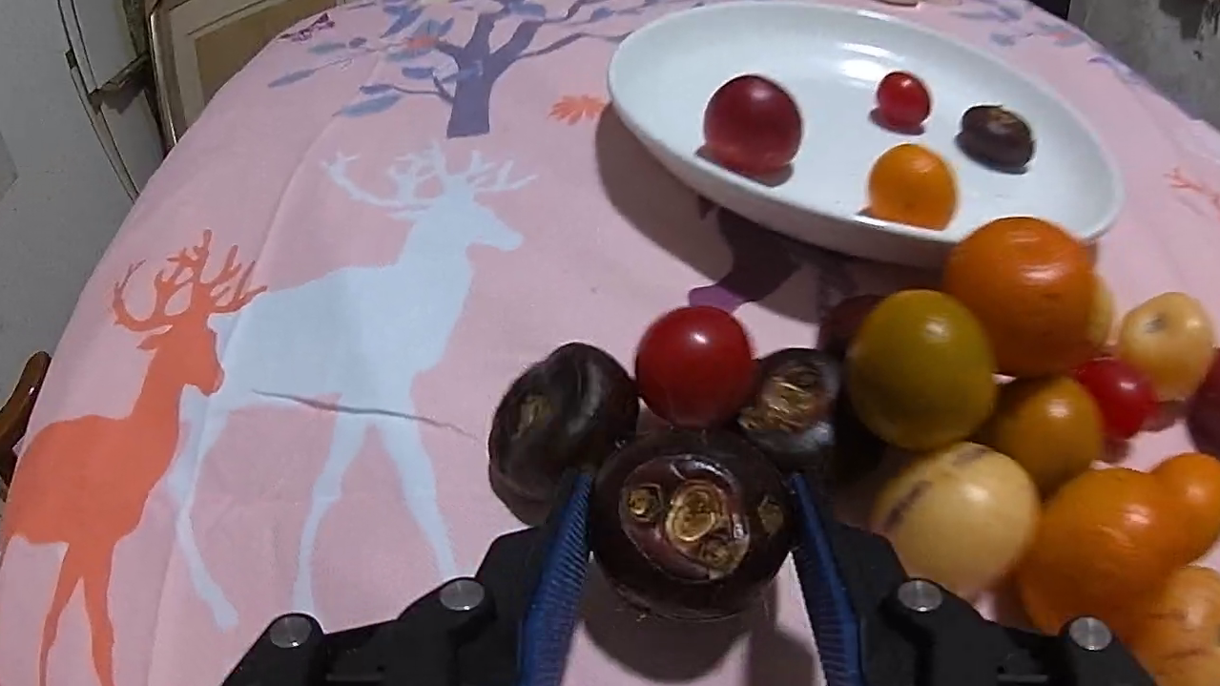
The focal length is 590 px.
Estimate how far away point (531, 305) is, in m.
0.196
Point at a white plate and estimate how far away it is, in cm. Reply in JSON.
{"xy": [827, 53], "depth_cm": 33.5}
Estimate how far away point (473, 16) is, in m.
0.395
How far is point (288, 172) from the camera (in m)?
0.247
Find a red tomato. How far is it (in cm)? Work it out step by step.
Pixel: (694, 363)
Edges: (635, 366), (754, 366)
Apparent size = 754 - 635 = 119 px
Actual size: about 2.9 cm
Depth = focal length * actual size / apparent size = 590 * 2.9 / 119 = 14.4 cm
